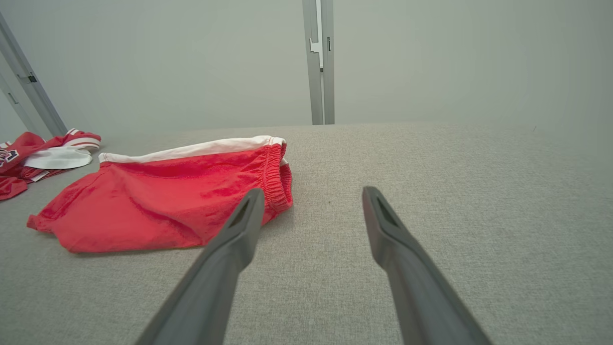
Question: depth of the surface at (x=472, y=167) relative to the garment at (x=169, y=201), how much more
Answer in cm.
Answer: 6.5 centimeters

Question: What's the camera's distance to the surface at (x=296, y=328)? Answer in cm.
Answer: 18.5 centimeters

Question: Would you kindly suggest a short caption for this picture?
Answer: A robot gripper faces red and white fabric items.

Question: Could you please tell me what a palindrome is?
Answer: A palindrome is a word or phrase that reads the same forwards and backwards, such as "level".

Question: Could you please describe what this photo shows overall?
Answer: Two gripper fingers reach in from the bottom of the view toward a flat, pale grey-green area. To the left lies a folded red piece of fabric with a white part along its back, and a bunched red and white piece of cloth sits at the far left edge. Behind them is a plain pale wall or panel with metal strips.

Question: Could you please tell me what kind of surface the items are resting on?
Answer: They are resting on a flat, finely speckled, grey-green surface.

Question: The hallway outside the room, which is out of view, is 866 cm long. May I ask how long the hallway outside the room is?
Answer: 866 cm

